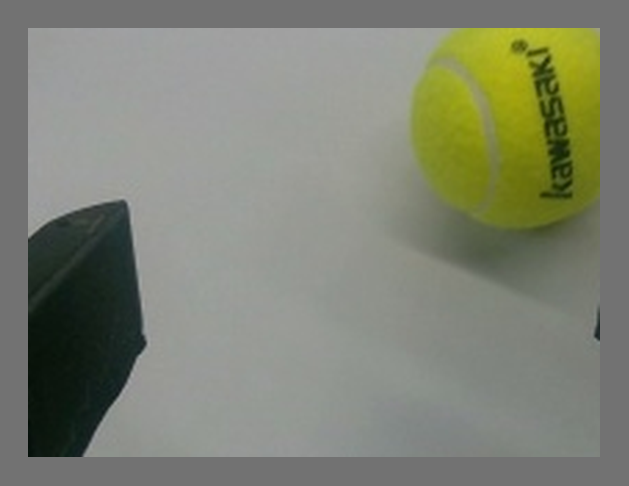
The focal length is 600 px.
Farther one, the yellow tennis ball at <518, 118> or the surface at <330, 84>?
The surface at <330, 84>.
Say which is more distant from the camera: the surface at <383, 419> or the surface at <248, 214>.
The surface at <248, 214>.
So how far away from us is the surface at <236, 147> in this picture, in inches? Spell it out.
Ten inches.
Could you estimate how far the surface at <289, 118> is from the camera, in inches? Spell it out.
Ten inches.
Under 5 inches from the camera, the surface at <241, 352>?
No.
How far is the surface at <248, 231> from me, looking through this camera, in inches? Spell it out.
Nine inches.
